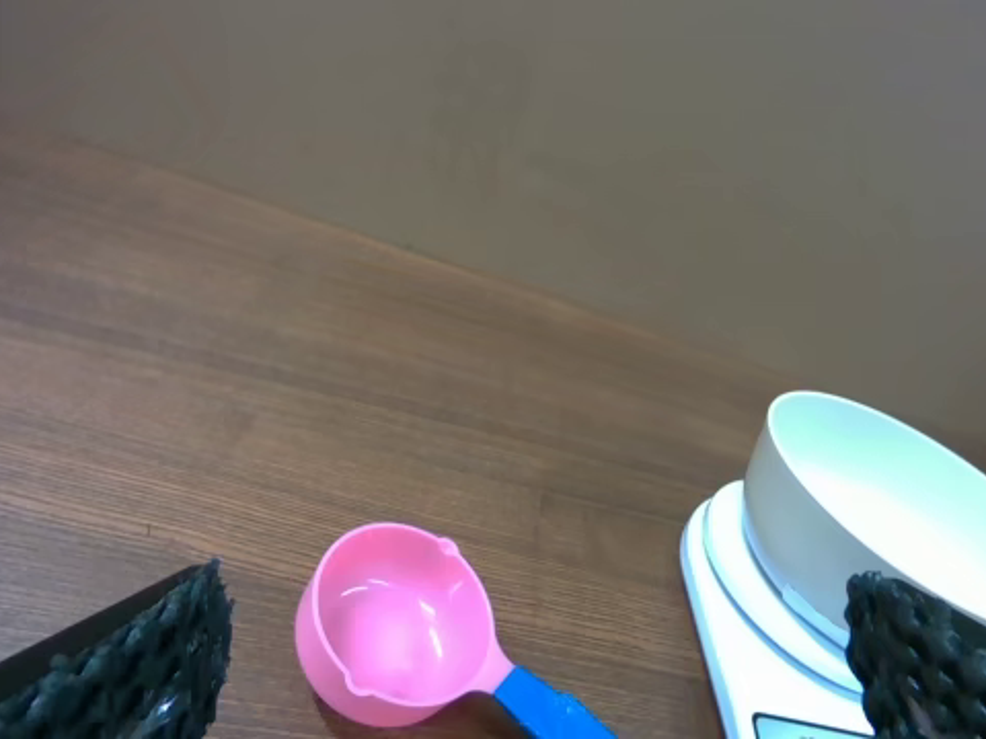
1. I need the white scale located at <787, 688> at the pink scoop located at <399, 649>. Do I move it left or right in the picture?
left
2. If the camera-carrying gripper advances 0.06 m, do the fingertips travel past the point even with the white scale located at <787, 688>?
No.
